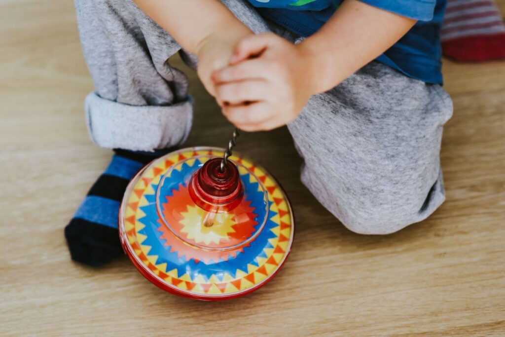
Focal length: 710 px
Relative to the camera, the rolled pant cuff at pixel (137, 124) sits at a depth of 770mm.
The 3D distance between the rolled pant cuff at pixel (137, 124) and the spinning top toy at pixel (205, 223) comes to 146mm.
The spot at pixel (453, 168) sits 857mm from the camera.
